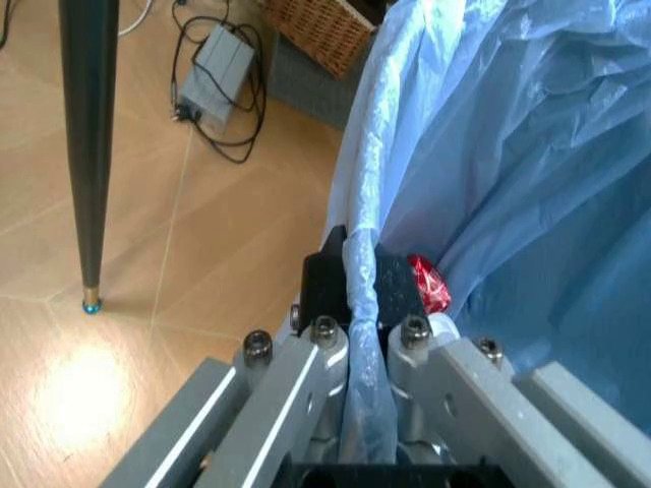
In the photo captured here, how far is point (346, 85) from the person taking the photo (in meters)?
1.087

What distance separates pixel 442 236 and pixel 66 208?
32.29 inches

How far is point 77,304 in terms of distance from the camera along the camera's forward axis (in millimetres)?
688

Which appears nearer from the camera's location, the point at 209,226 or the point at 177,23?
the point at 209,226

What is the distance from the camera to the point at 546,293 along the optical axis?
0.236 meters

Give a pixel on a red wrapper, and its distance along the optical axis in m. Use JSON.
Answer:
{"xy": [428, 284], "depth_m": 0.264}

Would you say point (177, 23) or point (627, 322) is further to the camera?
point (177, 23)

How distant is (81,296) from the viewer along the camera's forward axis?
0.696m

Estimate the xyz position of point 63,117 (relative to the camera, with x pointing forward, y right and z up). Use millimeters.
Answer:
(782, -623, 235)

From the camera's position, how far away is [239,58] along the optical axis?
1.009 m

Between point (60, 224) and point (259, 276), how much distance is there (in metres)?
0.449

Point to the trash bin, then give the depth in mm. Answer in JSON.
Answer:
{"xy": [529, 153], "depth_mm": 204}

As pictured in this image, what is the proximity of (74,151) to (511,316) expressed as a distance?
490mm

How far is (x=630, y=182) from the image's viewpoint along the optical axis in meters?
0.191

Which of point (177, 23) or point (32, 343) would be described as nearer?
point (32, 343)

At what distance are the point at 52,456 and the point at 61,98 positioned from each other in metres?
0.610

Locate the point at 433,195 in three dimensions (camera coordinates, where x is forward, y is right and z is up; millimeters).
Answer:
(236, 78, 28)

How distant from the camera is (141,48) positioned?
0.931 meters

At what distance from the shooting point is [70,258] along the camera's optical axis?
0.707 metres
